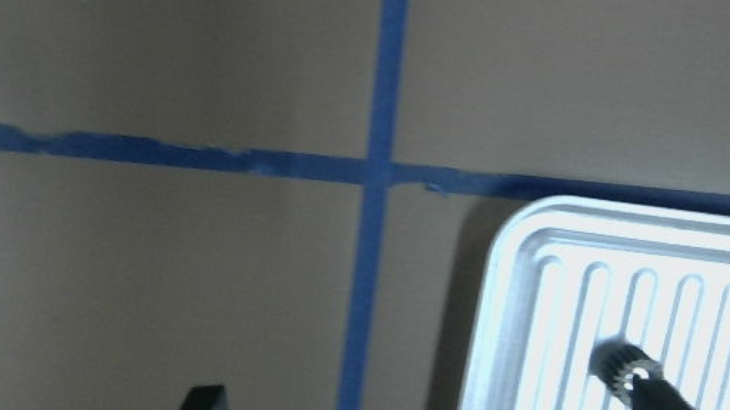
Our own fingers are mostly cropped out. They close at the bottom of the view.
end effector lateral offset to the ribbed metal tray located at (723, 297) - Right: 13 cm
